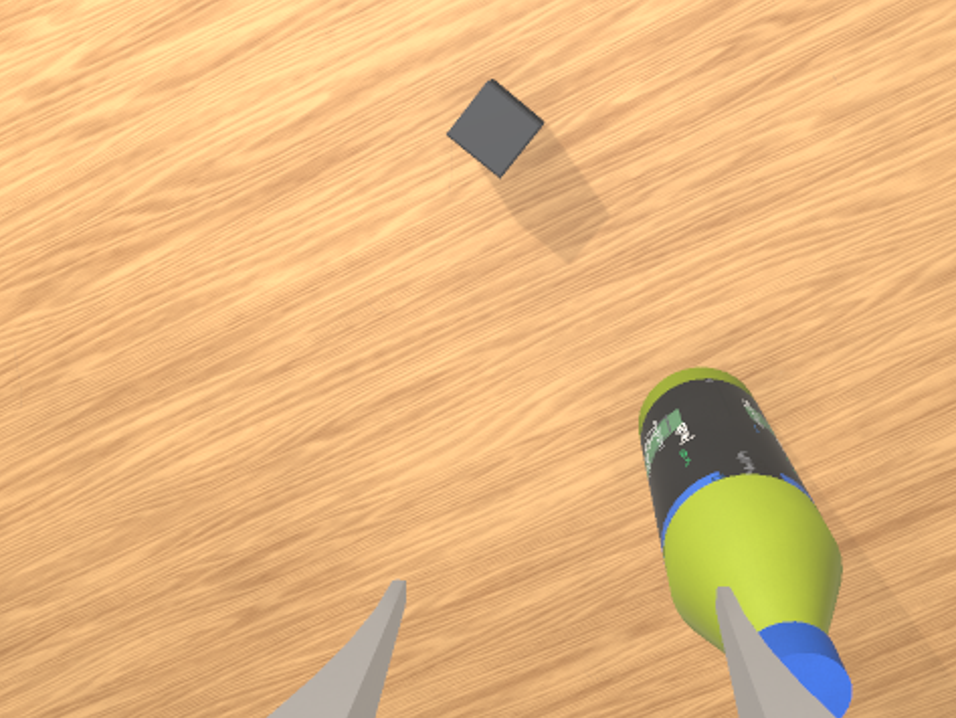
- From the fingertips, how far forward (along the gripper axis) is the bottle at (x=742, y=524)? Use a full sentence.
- The approach-axis offset between the TCP and the bottle at (x=742, y=524) is 3.7 inches.
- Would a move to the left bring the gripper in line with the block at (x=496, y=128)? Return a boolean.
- True
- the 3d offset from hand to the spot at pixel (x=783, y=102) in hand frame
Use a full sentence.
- Seen from the gripper's frame, the fingertips reach the spot at pixel (x=783, y=102) by moving 3.9 inches to the right, 3.5 inches up and 8.9 inches forward.
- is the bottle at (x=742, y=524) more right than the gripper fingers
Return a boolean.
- True
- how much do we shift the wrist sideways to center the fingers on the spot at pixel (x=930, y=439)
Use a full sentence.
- I need to move sideways to line up with the spot at pixel (x=930, y=439), and the move is 7.4 inches to the right.
